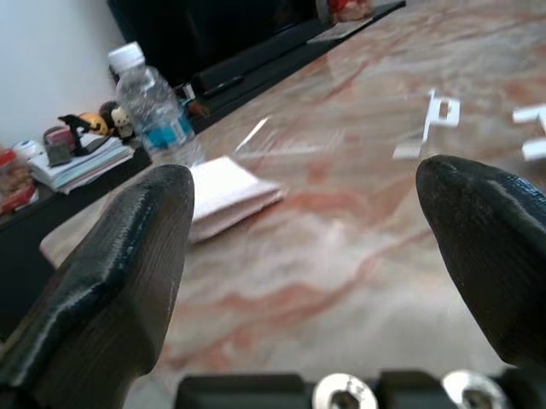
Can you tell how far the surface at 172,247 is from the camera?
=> ~7.8 centimeters.
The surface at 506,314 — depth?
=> ~6.7 centimeters.
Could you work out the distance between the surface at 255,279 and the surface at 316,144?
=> ~17.8 centimeters.
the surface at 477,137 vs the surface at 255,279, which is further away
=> The surface at 477,137.
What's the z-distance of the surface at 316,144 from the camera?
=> ~35.1 centimeters.
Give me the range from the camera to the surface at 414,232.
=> ~21.0 centimeters.
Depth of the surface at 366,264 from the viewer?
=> ~20.1 centimeters.
